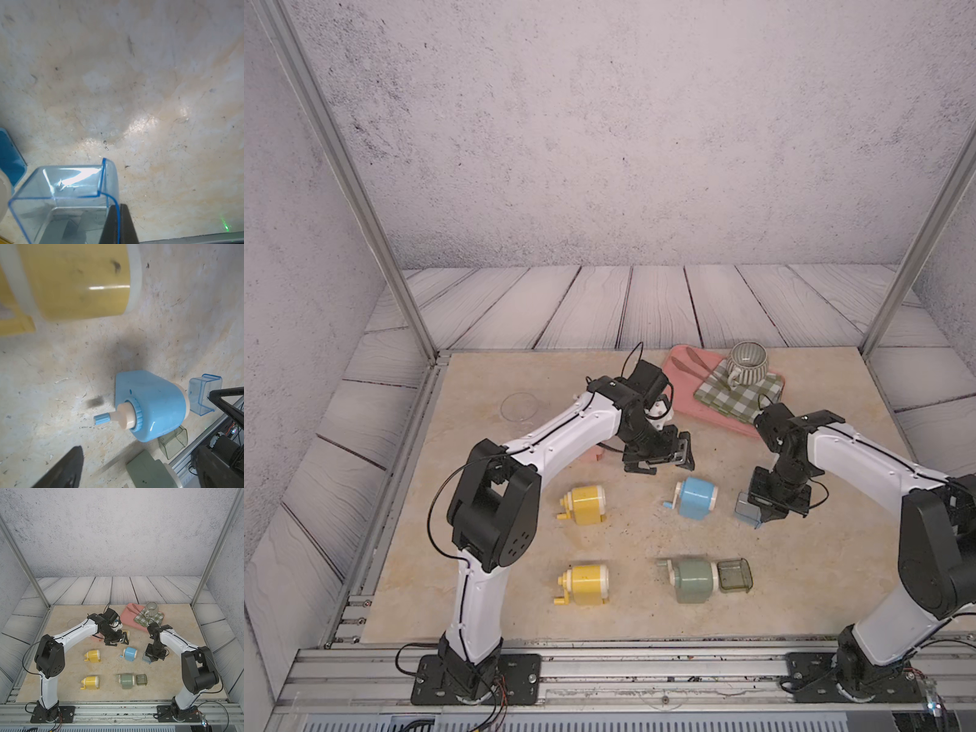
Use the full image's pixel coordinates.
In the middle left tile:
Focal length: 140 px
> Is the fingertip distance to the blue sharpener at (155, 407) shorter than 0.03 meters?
No
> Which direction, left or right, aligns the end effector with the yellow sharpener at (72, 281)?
left
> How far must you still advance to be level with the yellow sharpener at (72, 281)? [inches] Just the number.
0.6
